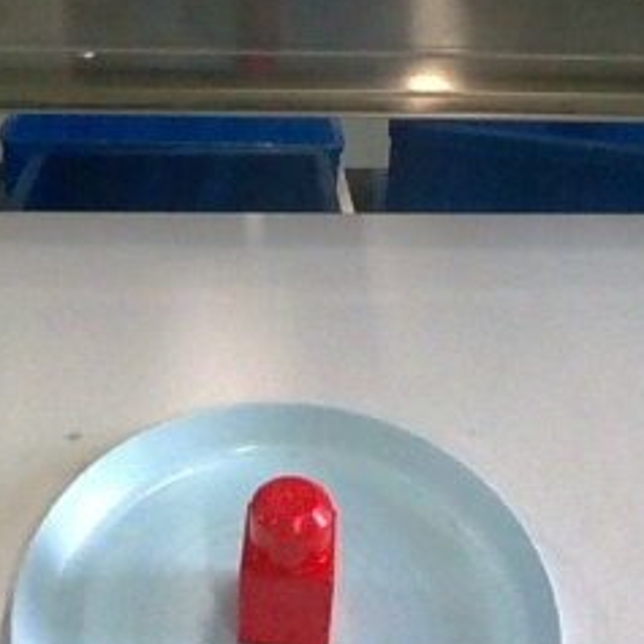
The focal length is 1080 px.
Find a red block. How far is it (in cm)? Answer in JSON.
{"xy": [289, 561], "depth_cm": 34.2}
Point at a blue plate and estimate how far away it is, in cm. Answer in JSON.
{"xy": [131, 596], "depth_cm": 37.5}
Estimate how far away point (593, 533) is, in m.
0.411
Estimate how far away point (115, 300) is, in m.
0.533
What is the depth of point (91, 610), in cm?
37.0
